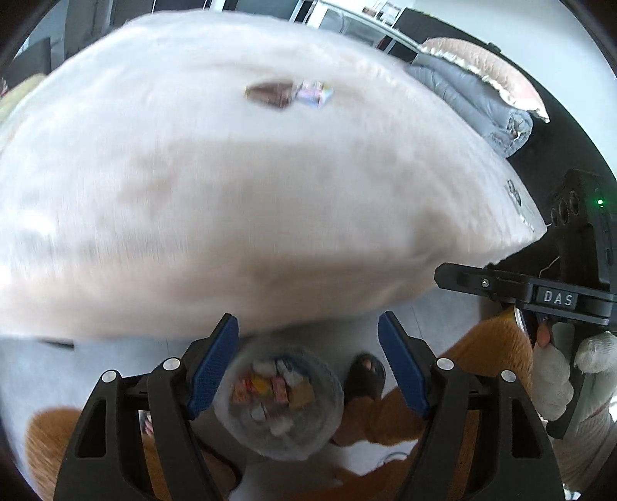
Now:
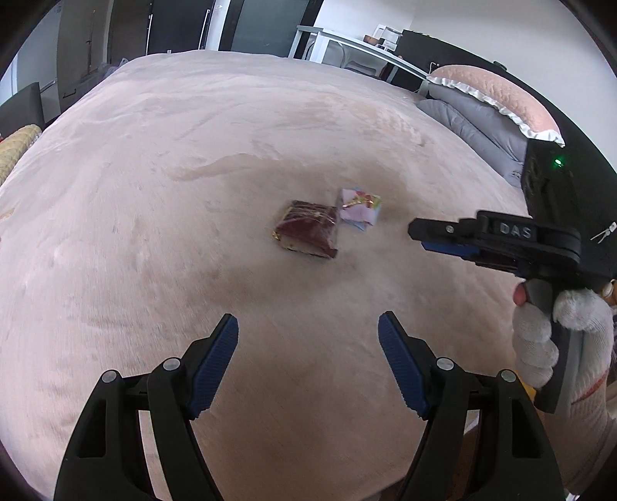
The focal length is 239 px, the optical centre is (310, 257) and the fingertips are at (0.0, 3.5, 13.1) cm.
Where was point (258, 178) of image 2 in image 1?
[242, 70]
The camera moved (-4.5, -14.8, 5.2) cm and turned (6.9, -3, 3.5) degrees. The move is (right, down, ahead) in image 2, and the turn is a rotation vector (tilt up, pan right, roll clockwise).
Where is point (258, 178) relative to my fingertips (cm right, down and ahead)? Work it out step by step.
Match in image 1: (242, 70)
Lens distortion: too large to triangulate
Depth ≈ 25.2 cm
Right of the camera ≈ -5.8 cm
Down from the camera ≈ -8.9 cm
From the fingertips = (right, down, depth) - fingertips = (-5.8, -8.9, 25.2) - (0.0, 3.5, 13.1) = (-5.8, -12.4, 12.1) cm
Between the fingers? no
